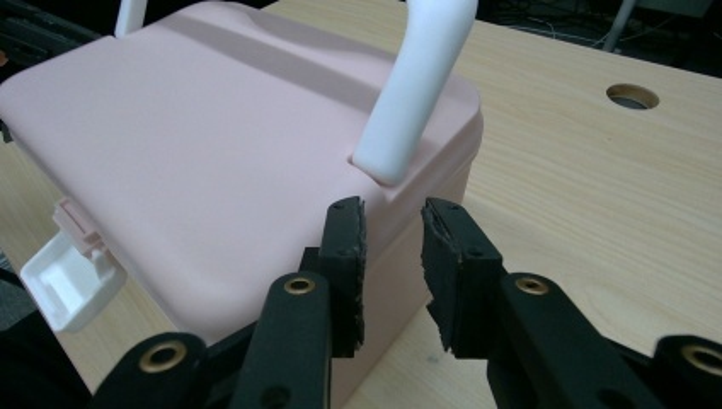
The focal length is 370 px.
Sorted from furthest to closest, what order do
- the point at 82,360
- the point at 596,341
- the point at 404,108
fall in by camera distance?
the point at 82,360, the point at 404,108, the point at 596,341

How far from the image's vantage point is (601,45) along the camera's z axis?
1.608 meters

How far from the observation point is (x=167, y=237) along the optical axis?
9.7 centimetres

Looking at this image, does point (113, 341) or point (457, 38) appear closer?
point (457, 38)

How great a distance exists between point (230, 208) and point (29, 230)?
331 millimetres

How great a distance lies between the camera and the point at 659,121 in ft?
1.194

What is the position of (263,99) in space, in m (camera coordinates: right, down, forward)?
(-0.042, -0.045, 0.162)

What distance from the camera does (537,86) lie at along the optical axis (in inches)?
16.43

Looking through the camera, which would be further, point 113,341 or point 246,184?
point 113,341

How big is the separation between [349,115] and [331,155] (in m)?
0.031

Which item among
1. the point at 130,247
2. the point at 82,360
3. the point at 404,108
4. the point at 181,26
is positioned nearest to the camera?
the point at 130,247

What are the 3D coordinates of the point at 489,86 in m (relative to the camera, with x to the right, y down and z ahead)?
(0.148, -0.135, 0.423)

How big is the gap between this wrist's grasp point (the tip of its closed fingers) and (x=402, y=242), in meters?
0.040

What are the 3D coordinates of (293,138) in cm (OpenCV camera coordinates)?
(-2.4, -2.4, 13.5)

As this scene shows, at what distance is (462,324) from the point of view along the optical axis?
77mm

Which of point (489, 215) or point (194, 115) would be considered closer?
point (194, 115)

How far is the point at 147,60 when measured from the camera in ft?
0.613

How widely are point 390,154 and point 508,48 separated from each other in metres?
0.446

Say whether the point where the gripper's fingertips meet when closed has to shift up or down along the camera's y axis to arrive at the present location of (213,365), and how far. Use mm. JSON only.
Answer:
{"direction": "down", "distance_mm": 21}

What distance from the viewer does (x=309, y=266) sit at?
83mm

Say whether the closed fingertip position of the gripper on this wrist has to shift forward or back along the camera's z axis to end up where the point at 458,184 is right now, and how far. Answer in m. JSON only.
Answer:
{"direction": "forward", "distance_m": 0.068}

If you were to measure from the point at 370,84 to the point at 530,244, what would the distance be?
18.9 centimetres

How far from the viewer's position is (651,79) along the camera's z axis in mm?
413

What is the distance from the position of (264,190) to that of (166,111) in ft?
0.265

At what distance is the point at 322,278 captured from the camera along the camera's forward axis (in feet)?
0.232

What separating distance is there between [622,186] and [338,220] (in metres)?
0.321

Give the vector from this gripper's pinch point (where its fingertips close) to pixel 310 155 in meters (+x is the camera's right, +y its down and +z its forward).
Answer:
(-0.026, -0.023, 0.013)
